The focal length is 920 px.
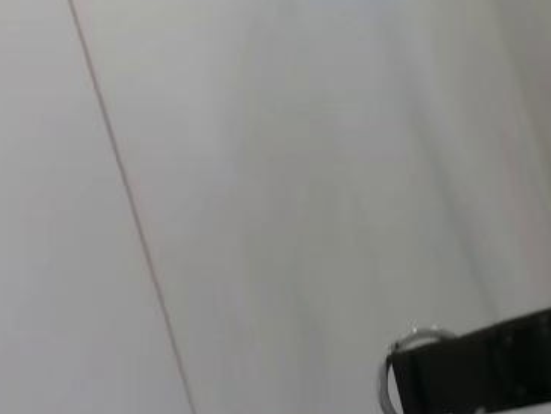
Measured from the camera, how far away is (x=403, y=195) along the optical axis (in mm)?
1102

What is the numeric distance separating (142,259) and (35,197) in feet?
0.326

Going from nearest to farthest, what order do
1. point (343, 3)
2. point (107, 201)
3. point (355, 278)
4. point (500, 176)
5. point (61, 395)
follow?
point (61, 395) < point (107, 201) < point (355, 278) < point (343, 3) < point (500, 176)

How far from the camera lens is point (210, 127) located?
81.1 cm

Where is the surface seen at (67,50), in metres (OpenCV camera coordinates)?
(-0.153, -0.115, 0.693)

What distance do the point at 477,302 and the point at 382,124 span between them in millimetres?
268

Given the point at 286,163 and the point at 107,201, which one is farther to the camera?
the point at 286,163

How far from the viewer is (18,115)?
0.630 meters

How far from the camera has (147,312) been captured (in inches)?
26.19

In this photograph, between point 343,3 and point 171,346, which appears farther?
point 343,3

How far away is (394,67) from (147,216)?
1.968 ft

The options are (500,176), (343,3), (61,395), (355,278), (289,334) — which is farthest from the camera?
(500,176)

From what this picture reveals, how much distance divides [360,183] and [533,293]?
1.639 ft

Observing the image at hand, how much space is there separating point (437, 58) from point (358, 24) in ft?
0.800

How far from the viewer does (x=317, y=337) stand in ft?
2.750

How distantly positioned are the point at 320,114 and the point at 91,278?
0.429 m

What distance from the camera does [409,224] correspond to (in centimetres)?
108.7

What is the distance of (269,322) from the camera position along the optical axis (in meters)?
0.784

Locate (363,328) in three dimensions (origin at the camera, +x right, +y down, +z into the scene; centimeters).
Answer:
(8.8, 12.2, 91.2)

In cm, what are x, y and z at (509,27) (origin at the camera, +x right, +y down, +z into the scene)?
(42.7, -32.6, 169.7)

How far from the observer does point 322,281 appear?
0.880m

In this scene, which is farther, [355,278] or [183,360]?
[355,278]

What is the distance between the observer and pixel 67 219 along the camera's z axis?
63.2cm
